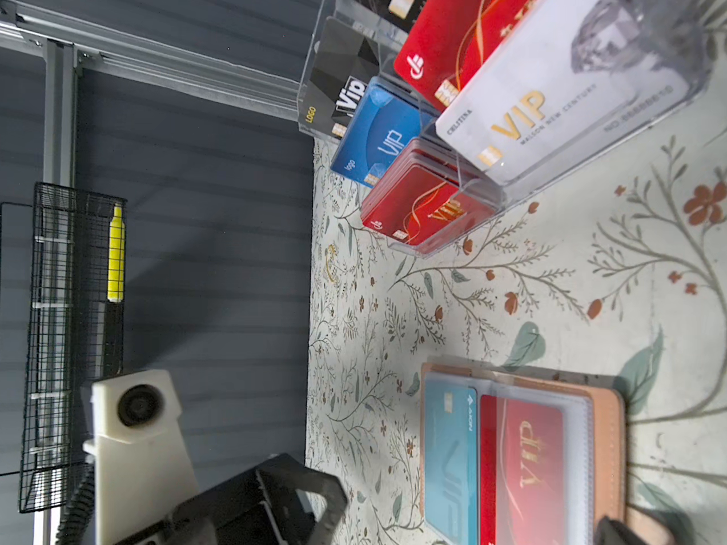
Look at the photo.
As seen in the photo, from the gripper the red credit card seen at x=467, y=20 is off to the right.
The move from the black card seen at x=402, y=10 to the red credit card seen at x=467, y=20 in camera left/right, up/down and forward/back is 26 mm to the right, 24 mm down and 27 mm back.
